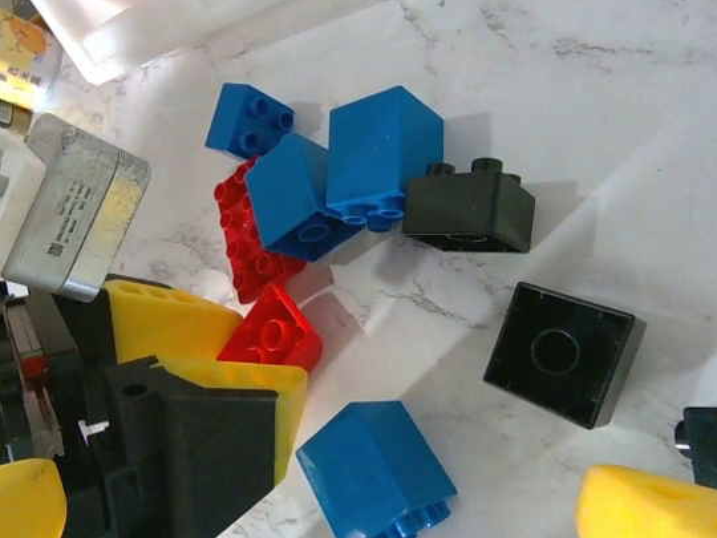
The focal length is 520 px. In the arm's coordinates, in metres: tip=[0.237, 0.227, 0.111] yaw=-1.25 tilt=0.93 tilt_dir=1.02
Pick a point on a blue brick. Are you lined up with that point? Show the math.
Blue brick: at (380, 484)
Where the gripper would land, going straight down: (523, 455)
Error right in the image ≈ -0.033 m
Error up in the image ≈ -0.008 m
Image right, in the arm's axes = (cos(yaw), sin(yaw)) = (cos(-1.25), sin(-1.25)) = (0.315, -0.949)
Image up, in the arm's axes = (-sin(yaw), cos(yaw)) = (0.949, 0.315)
Move = error right × image right + error up × image up = -0.033 × (0.315, -0.949) + (-0.008) × (0.949, 0.315) = (-0.018, 0.029) m
Goal = tip + move = (0.237, 0.227) + (-0.018, 0.029) = (0.219, 0.256) m
Distance to move = √((-0.018)² + 0.029²) = 0.034 m
Lined up (within 0.02 m)? 0.034 ≥ 0.02, so no
